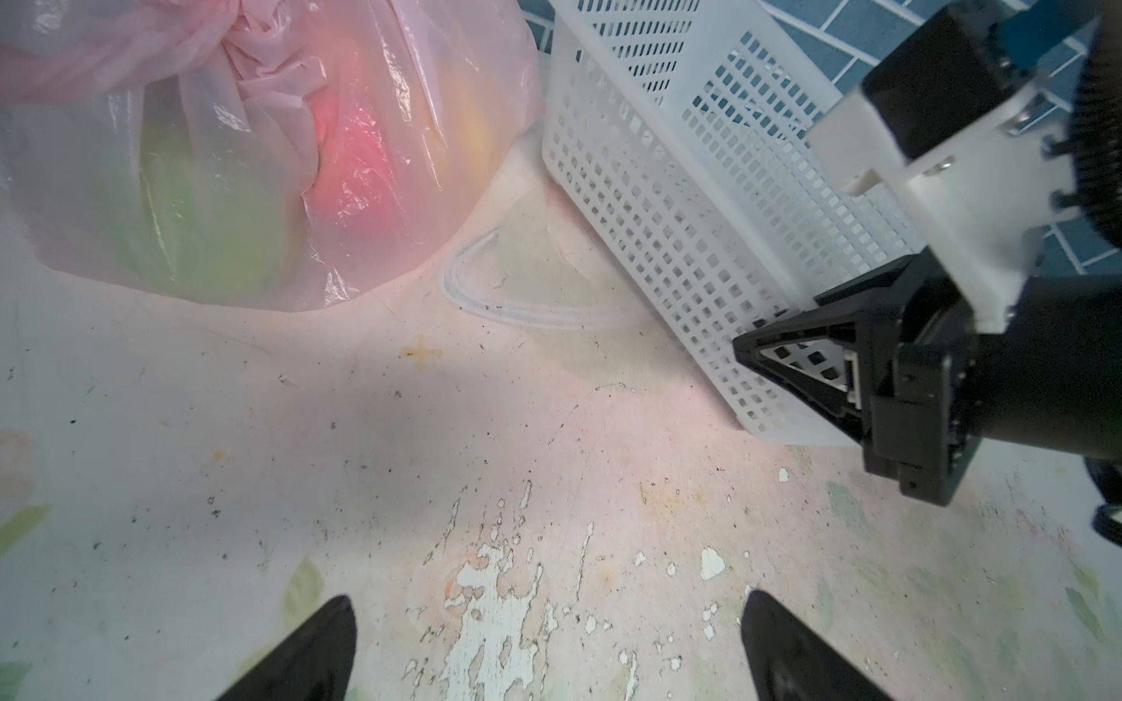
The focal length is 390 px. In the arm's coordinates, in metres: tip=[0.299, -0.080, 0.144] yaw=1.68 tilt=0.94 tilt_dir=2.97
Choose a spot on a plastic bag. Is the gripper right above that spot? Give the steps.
Plastic bag: at (251, 152)
Spot straight below the gripper: (458, 579)
Error right in the picture: about -0.118 m
Error up in the picture: about 0.164 m
Picture right, in the arm's axes = (cos(yaw), sin(yaw)) = (cos(1.68), sin(1.68)) = (-0.109, 0.994)
Picture up, in the arm's axes = (-sin(yaw), cos(yaw)) = (-0.994, -0.109)
Move = error right * picture right + error up * picture up = -0.118 * (-0.109, 0.994) + 0.164 * (-0.994, -0.109) = (-0.150, -0.135) m
Goal = tip + move = (0.299, -0.080) + (-0.150, -0.135) = (0.149, -0.215) m
Distance to move = sqrt((-0.150)^2 + (-0.135)^2) = 0.202 m
Lined up (within 0.02 m)? 0.202 >= 0.02, so no
